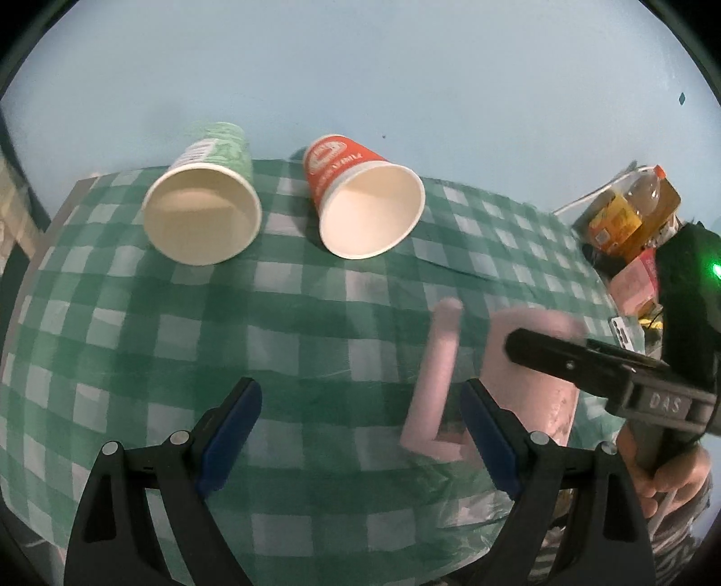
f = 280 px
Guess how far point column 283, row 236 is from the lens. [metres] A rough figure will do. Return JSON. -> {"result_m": 0.23}
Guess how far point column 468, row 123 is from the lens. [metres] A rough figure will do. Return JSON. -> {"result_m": 0.27}
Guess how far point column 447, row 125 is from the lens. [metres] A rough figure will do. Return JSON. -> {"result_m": 0.27}
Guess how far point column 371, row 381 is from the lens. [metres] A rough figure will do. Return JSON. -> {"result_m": 0.18}
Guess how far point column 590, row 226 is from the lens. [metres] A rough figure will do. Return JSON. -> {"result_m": 0.43}
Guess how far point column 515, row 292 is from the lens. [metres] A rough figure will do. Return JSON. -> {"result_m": 0.28}
